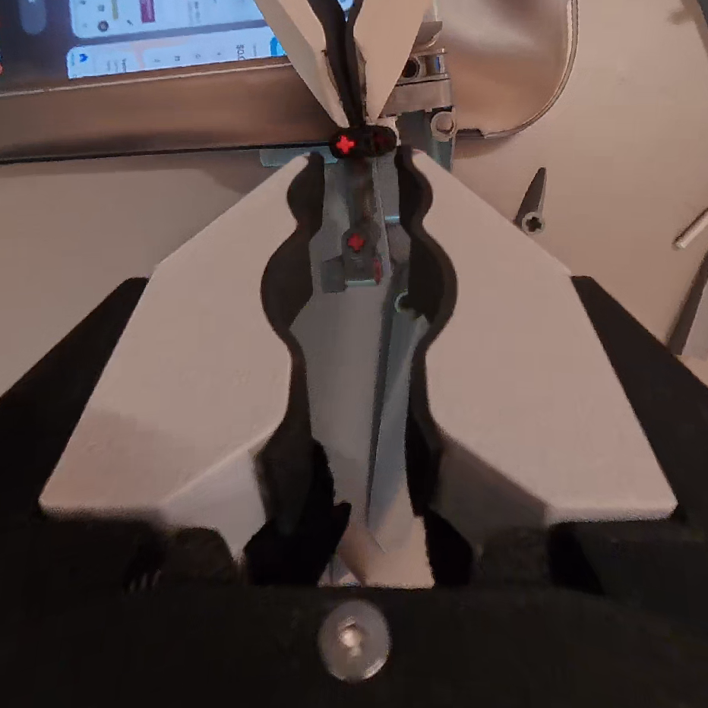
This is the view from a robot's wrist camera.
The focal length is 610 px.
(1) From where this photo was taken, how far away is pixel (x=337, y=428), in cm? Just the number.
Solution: 20.0
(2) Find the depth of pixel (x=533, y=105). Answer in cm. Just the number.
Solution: 16.9
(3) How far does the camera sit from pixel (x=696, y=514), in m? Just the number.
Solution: 0.068
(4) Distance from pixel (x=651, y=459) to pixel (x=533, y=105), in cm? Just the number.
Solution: 13.0
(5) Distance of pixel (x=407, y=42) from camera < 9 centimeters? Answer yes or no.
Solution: No
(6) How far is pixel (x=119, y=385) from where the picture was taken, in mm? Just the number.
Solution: 79
